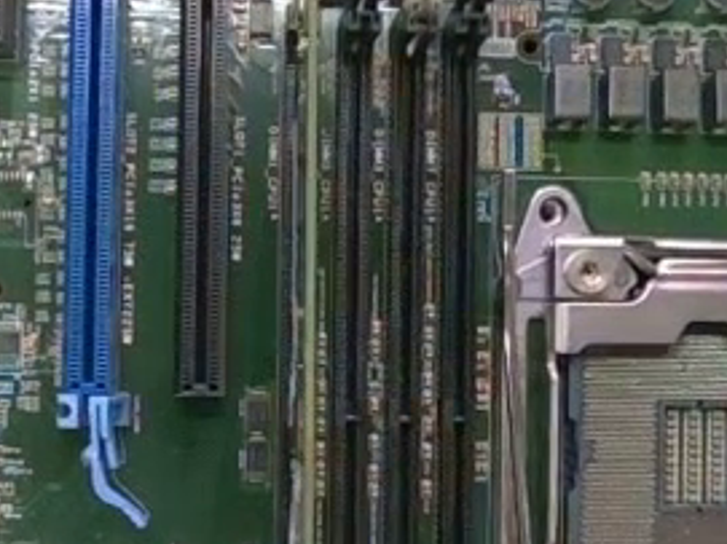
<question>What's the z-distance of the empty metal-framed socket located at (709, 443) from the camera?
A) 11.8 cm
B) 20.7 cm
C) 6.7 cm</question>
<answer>B</answer>
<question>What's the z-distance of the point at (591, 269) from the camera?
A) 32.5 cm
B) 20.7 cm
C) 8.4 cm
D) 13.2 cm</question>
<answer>B</answer>
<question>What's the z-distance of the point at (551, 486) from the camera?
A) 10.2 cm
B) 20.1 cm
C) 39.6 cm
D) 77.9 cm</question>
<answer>B</answer>
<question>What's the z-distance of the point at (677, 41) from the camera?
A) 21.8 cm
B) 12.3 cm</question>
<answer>A</answer>
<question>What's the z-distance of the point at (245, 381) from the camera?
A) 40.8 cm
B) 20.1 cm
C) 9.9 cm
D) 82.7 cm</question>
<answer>B</answer>
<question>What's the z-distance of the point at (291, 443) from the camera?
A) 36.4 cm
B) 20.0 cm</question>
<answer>B</answer>
